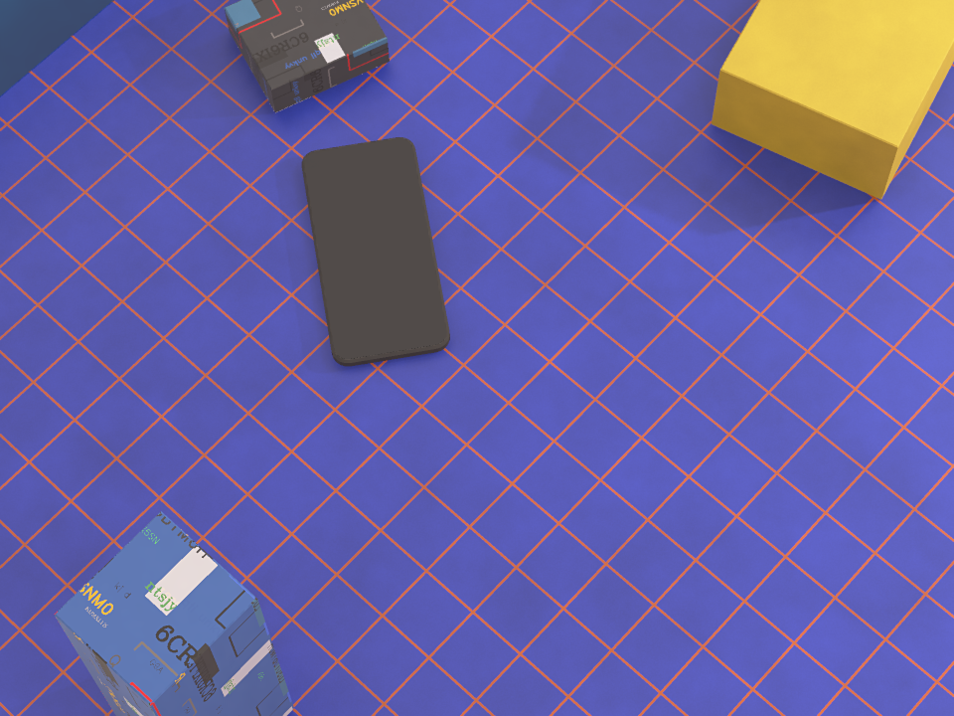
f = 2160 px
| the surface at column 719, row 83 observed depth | 1.3 metres. |
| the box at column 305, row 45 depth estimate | 1.4 metres. |
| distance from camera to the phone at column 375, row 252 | 1.3 metres. |
